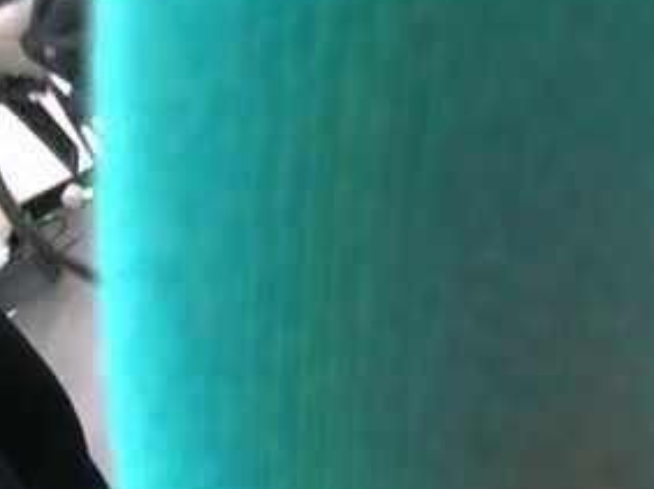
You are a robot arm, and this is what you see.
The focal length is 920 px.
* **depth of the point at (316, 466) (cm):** 5
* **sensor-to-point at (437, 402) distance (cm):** 5
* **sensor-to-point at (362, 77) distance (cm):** 4
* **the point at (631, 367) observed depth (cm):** 5
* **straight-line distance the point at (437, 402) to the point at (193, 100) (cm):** 2
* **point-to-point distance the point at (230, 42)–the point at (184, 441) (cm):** 2
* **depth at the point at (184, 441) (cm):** 5
